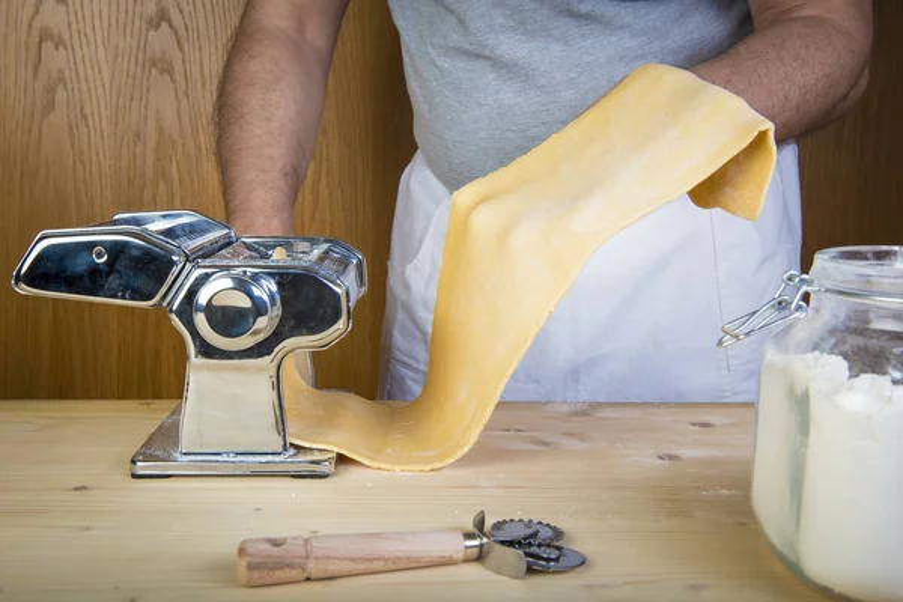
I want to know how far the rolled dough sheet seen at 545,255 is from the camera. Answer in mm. 988 mm
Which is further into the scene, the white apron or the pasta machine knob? the white apron
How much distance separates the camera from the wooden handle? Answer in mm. 858 mm
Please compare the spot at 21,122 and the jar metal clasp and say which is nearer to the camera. the jar metal clasp
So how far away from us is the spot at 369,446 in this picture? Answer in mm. 1036 mm
